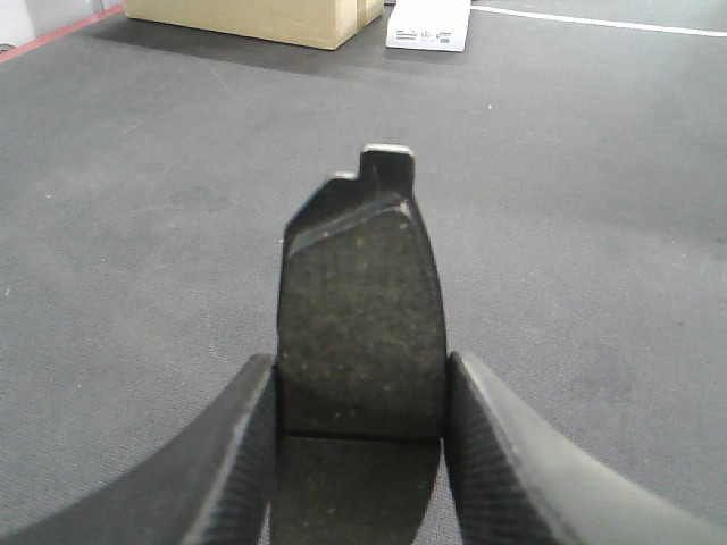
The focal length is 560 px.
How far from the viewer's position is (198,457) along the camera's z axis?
0.077m

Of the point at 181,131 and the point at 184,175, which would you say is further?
the point at 181,131

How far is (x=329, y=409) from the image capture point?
116 millimetres

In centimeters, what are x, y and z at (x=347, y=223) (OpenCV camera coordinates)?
(-0.3, -0.6, 11.0)

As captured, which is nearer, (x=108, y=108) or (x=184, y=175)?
(x=184, y=175)

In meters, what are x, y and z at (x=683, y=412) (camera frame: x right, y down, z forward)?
(0.236, 0.117, 0.417)

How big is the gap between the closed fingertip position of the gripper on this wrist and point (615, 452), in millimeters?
339

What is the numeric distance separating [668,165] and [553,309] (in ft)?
1.099

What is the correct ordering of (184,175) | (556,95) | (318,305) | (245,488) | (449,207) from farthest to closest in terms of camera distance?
(556,95) → (184,175) → (449,207) → (318,305) → (245,488)

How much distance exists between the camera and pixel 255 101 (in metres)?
0.834

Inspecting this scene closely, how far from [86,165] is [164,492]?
701mm

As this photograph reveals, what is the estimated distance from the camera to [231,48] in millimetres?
1005

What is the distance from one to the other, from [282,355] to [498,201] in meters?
0.554

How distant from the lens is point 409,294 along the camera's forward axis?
0.113 metres

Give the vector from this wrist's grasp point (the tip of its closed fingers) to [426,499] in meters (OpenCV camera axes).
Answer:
(0.014, 0.024, 0.004)

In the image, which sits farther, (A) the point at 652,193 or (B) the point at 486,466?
(A) the point at 652,193

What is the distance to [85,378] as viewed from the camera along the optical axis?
0.435 meters

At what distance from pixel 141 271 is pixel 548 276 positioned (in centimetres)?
38.4

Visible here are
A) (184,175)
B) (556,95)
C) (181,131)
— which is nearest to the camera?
(184,175)

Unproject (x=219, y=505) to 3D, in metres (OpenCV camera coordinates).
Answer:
(-0.018, 0.031, 0.070)

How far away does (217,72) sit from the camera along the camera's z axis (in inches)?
36.29

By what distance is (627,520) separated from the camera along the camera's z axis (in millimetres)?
63

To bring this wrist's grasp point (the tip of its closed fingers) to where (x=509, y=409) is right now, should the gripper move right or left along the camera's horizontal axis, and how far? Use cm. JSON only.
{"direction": "right", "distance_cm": 2.4}

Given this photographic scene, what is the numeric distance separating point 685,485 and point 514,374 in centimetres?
13.1

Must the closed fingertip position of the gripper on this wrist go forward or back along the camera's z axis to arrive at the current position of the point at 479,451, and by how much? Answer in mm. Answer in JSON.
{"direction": "back", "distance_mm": 25}

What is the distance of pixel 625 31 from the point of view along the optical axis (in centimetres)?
110.9

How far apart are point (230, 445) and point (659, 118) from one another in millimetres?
879
